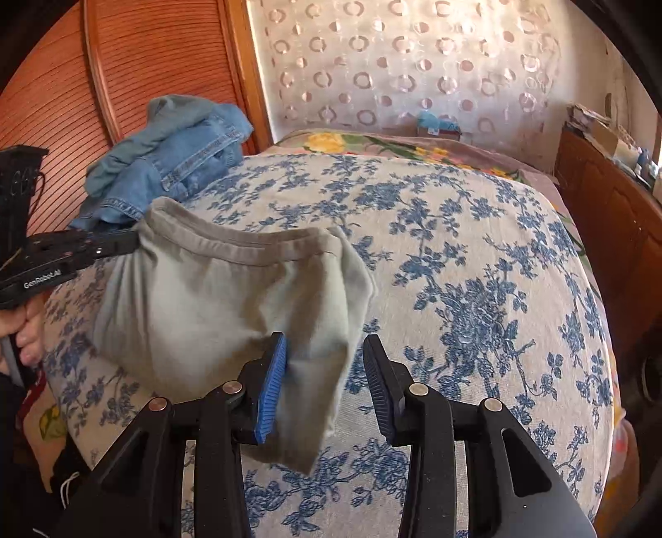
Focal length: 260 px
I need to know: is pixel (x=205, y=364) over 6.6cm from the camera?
yep
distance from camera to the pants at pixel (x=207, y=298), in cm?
Roughly 15.1cm.
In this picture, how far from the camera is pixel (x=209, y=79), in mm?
Somewhere near 828mm.
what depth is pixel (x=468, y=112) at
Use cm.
136.7cm from the camera.
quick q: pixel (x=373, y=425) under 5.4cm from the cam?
nope
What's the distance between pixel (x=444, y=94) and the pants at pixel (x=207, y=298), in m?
Close to 2.034m.
